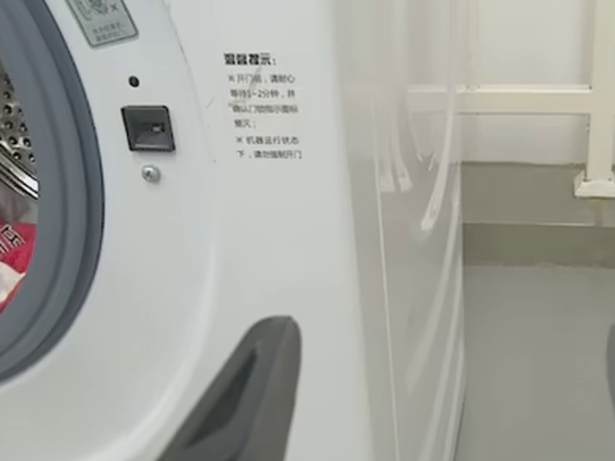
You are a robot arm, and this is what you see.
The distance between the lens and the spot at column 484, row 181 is 1315 millimetres.
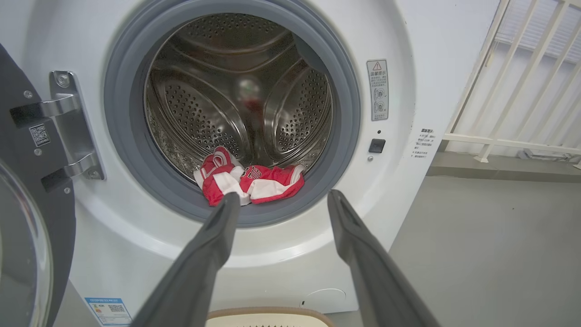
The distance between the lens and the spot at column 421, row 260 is 760 millimetres.
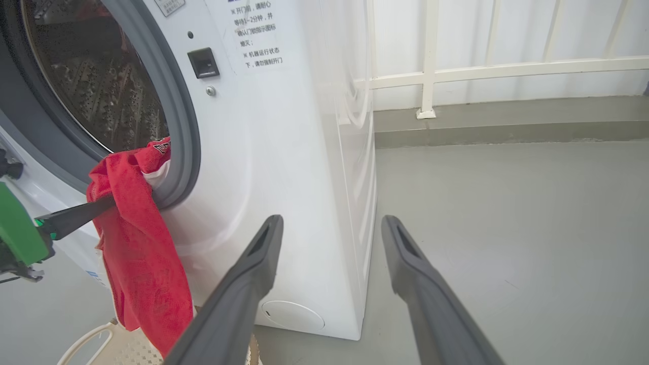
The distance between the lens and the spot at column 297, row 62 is 172 millimetres.
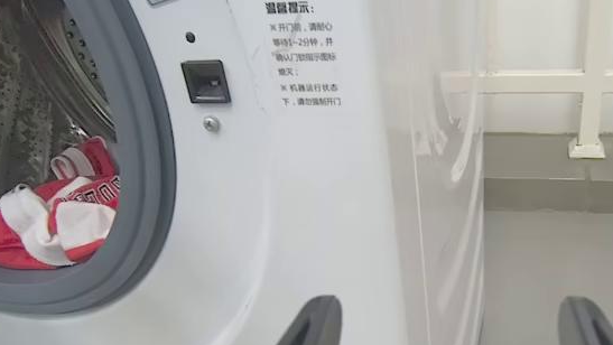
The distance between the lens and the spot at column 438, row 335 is 393 millimetres.
